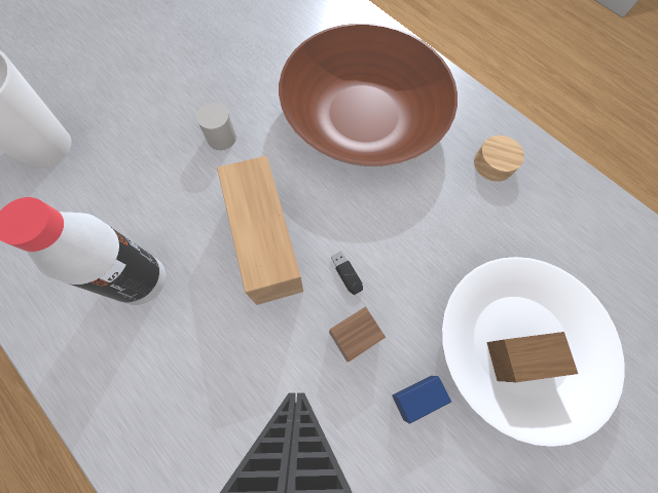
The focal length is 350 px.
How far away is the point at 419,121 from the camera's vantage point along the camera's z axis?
0.40m

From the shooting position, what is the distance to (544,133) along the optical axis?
0.41 m

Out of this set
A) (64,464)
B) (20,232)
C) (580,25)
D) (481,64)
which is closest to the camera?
(20,232)

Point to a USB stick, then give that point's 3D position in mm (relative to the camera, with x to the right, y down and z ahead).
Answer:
(346,273), at (17, 26, 337)

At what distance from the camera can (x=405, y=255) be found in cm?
35.4

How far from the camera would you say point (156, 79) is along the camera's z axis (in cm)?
41.8

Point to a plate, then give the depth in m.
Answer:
(525,311), 0.335 m

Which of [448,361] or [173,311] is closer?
[448,361]

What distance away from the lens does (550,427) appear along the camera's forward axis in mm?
291

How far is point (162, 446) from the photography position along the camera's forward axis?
0.956 ft

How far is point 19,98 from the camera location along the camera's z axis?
1.005ft

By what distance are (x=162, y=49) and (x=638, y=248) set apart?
0.59m

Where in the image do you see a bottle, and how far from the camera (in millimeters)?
(81,251), 229 millimeters

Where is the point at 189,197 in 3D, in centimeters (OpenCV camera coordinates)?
(-14.7, -5.1, 36.8)

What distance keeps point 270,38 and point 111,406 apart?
1.454 ft

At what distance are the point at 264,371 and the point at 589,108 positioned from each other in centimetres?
153.0

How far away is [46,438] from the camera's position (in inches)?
34.51

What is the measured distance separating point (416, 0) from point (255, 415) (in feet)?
5.51

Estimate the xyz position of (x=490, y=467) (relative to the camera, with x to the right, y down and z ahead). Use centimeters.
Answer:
(13.6, 18.7, 29.4)

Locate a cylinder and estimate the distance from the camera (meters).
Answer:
[216,125], 0.355 meters

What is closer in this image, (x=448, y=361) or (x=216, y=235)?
(x=448, y=361)

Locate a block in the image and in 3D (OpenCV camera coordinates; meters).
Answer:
(356,334), at (0.023, 0.075, 0.297)
